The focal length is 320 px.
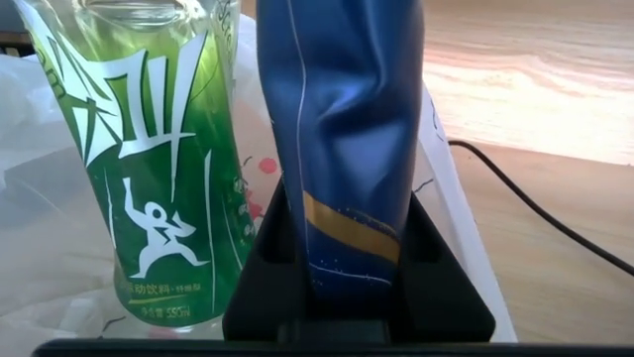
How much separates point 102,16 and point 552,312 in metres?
0.269

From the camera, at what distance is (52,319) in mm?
166

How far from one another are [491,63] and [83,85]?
417 millimetres

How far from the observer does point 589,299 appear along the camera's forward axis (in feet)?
0.703

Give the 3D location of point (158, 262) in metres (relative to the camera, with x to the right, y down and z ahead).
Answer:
(-0.071, 0.037, 0.145)

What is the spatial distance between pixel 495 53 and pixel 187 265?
40.4 cm

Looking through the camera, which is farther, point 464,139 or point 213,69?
point 464,139

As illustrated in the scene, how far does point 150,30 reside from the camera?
3.85 inches

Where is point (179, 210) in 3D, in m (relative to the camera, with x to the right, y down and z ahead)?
(-0.057, 0.014, 0.136)

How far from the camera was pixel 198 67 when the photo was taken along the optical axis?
0.368 ft

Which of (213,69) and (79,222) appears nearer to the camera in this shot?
(213,69)

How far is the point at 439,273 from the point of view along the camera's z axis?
3.02 inches

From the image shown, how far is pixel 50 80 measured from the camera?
0.113 metres

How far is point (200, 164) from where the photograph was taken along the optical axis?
0.133 metres

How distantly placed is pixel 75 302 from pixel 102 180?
9.2 cm

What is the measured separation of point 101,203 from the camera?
13.4 cm

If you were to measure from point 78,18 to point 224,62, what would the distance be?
1.81 inches

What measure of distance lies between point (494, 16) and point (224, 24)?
0.366 m

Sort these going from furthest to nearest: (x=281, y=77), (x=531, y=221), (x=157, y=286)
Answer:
(x=531, y=221)
(x=157, y=286)
(x=281, y=77)

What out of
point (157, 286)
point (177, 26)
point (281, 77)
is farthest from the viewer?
point (157, 286)

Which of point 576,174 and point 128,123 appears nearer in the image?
point 128,123

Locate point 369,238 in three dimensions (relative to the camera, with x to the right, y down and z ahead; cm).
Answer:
(1.0, 1.2, 6.4)

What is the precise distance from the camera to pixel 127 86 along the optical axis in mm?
105
